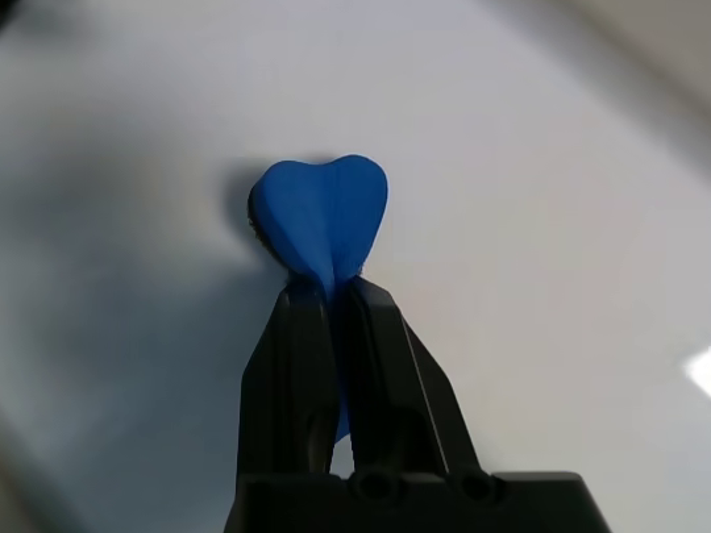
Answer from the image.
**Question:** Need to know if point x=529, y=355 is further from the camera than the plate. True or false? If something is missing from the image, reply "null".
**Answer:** null

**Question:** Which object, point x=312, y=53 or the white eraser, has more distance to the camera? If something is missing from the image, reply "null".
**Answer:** null

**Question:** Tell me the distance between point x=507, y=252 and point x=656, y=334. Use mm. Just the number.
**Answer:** 52

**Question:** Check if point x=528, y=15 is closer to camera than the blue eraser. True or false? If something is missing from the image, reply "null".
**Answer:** false

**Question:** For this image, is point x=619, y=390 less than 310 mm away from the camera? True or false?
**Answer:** true

